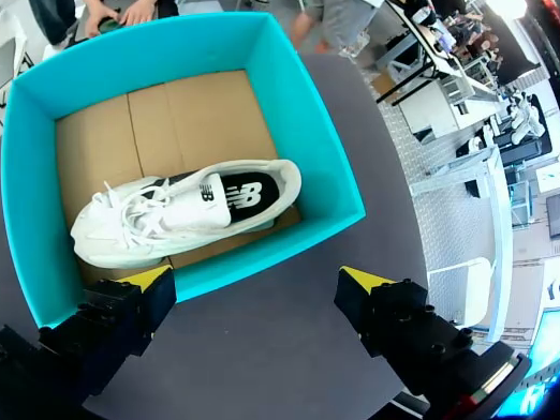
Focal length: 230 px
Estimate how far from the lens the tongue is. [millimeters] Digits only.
211

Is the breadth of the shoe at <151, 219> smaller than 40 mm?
No.

